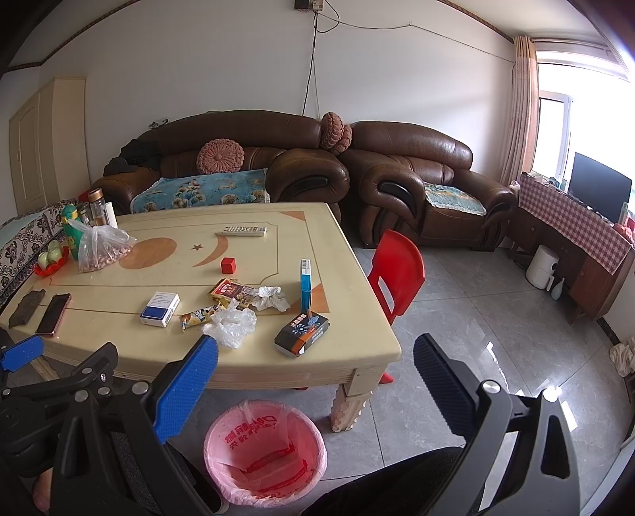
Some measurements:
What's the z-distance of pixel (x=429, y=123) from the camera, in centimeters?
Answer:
194.6 centimeters
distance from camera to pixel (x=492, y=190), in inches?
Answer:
60.3 inches
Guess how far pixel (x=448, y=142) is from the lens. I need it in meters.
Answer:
1.892 meters
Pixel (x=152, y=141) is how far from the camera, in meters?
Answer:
1.537 meters
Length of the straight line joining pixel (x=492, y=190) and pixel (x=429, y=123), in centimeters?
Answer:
96.8 centimeters
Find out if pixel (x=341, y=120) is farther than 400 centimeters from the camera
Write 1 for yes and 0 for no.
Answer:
0
